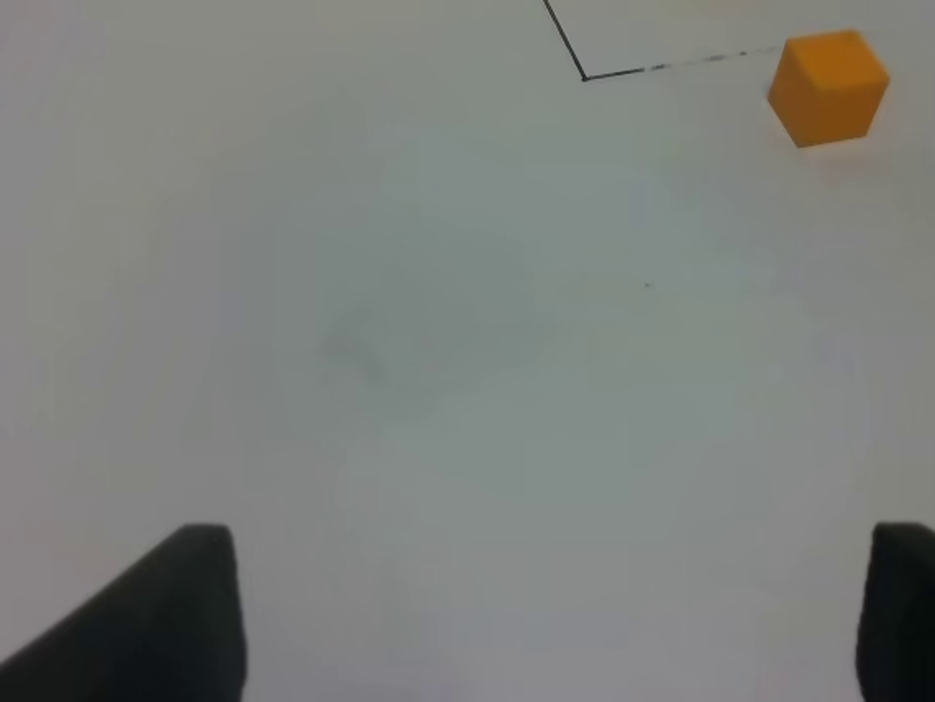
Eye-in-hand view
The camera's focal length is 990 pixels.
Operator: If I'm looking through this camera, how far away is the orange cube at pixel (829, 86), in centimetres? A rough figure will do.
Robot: It's about 49cm away.
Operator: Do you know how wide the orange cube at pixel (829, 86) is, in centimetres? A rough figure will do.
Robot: Close to 6cm.
